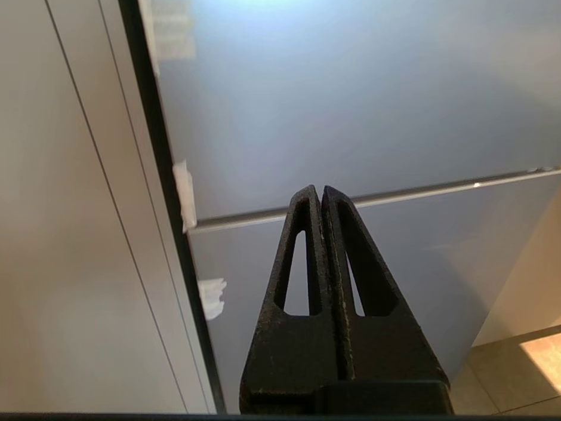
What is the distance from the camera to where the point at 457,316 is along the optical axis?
0.799m

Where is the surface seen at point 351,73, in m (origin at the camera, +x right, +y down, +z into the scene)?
(0.076, -0.148, 0.414)

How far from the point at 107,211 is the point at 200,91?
0.262 m

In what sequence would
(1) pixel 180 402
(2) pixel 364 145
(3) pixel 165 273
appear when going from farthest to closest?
(1) pixel 180 402 → (3) pixel 165 273 → (2) pixel 364 145

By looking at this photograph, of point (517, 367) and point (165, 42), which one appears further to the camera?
point (517, 367)

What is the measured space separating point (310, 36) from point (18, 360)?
743mm

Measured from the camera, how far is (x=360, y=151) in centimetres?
48.4

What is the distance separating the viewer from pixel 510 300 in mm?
979

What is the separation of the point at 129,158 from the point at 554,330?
4.605 ft

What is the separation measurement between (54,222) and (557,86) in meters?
0.701

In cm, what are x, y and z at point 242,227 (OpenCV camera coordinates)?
(-5.0, 2.3, 51.5)

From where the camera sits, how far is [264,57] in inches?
15.12

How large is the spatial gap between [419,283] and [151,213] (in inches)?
18.74

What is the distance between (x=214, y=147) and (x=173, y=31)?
127 mm

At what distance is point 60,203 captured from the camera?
0.527m

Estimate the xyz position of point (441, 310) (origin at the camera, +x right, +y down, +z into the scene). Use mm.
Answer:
(326, 202, 770)

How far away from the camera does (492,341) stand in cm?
111.2

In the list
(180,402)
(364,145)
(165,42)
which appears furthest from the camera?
(180,402)

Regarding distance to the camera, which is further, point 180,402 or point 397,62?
point 180,402

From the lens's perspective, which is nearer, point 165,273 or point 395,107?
point 395,107

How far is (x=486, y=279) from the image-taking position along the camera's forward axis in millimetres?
741

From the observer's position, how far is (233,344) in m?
0.679

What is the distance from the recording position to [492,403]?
1.076 metres
